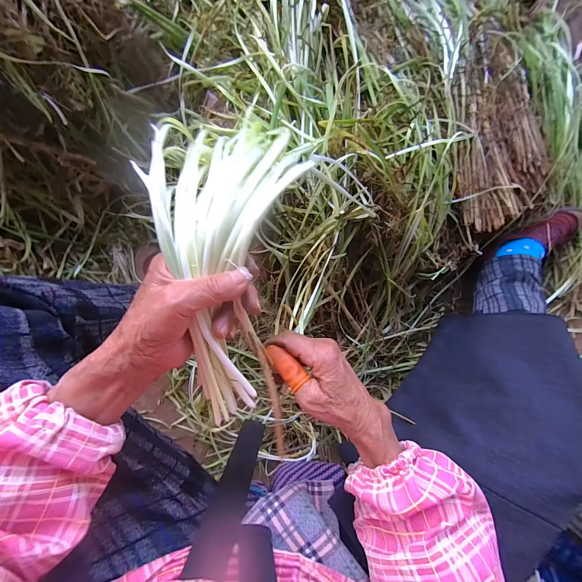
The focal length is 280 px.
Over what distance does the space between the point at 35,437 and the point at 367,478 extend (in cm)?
23.6

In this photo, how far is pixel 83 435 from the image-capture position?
0.178m

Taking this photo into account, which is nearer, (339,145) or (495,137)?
(339,145)

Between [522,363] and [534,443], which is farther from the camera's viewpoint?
[522,363]

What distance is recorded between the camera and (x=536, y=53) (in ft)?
1.629

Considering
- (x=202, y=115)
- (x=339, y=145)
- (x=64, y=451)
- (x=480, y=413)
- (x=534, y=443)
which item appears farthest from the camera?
(x=202, y=115)

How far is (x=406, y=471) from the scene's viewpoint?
0.229 m

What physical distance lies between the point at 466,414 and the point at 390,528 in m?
0.186

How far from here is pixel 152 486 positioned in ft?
0.812

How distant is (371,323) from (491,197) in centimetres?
29.3

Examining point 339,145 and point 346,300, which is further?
point 346,300

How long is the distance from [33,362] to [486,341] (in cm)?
52.4

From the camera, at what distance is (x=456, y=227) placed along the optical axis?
48.3 cm

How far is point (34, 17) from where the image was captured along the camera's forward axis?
1.072ft

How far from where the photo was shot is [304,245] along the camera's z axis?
41.8 centimetres

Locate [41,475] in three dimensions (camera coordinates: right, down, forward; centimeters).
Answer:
(-15.1, 11.1, 17.2)

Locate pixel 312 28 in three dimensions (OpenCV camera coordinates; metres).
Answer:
(0.029, -0.353, 0.382)

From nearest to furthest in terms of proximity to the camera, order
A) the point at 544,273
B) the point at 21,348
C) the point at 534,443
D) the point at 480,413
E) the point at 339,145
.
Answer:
the point at 21,348, the point at 534,443, the point at 480,413, the point at 339,145, the point at 544,273

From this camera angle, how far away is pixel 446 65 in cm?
43.1

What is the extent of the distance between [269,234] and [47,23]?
35.2 cm

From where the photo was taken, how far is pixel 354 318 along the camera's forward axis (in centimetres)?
50.0

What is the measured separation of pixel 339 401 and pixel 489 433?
0.216 metres

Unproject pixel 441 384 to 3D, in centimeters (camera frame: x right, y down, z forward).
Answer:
(22.2, 13.8, 42.0)
